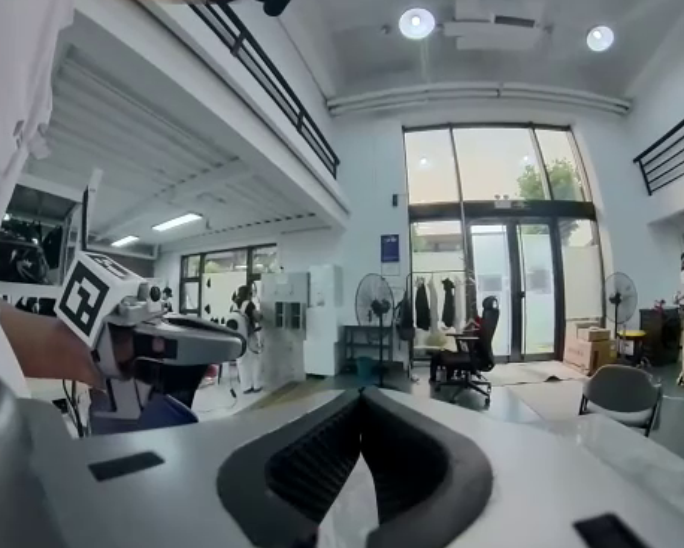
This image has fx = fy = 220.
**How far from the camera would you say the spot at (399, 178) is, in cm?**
340 centimeters

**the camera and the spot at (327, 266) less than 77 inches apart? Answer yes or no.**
no

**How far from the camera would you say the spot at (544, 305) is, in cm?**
265 centimeters

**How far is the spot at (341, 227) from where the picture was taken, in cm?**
355 centimeters

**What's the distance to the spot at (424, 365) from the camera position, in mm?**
3155 millimeters

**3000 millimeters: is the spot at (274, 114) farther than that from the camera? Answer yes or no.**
no

